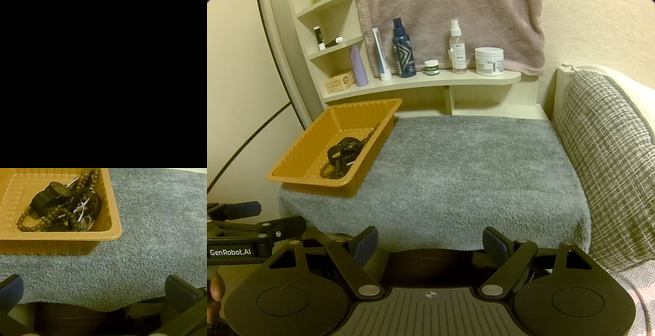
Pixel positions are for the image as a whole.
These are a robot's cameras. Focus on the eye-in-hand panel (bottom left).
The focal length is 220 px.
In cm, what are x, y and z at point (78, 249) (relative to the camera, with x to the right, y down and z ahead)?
(-3.2, -0.3, 28.8)

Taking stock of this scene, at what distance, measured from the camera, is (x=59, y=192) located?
322 mm

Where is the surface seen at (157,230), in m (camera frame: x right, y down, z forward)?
(0.089, -0.035, 0.349)

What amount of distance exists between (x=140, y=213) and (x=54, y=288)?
193 mm

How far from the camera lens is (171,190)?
1.415ft

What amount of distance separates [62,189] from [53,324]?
0.734 m

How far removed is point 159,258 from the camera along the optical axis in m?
0.313

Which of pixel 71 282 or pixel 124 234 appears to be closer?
pixel 71 282

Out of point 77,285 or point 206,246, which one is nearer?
point 77,285

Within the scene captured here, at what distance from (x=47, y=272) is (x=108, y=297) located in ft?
0.303

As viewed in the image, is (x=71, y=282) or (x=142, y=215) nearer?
(x=71, y=282)

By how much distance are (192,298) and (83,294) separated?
22.4 cm

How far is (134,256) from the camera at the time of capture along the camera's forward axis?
31.1 centimetres

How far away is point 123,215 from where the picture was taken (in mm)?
365

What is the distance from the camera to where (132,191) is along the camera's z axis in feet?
1.356

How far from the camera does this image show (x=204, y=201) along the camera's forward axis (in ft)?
1.368

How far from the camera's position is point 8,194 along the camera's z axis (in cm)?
37.3
